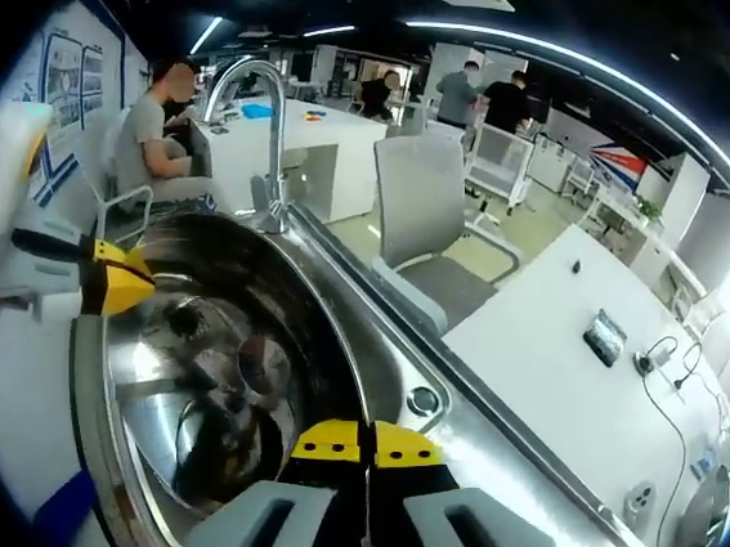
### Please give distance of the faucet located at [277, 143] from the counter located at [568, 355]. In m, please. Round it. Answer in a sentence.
The real-world distance between the faucet located at [277, 143] and the counter located at [568, 355] is approximately 0.64 metres.

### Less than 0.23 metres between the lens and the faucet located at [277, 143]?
No.

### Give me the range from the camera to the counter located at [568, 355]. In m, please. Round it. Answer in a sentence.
Looking through the camera, the counter located at [568, 355] is about 0.40 metres away.

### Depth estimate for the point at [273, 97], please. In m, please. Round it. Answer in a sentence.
The distance from the camera to the point at [273, 97] is 0.33 metres.

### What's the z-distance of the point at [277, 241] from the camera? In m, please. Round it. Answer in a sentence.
The distance between the lens and the point at [277, 241] is 0.48 metres.

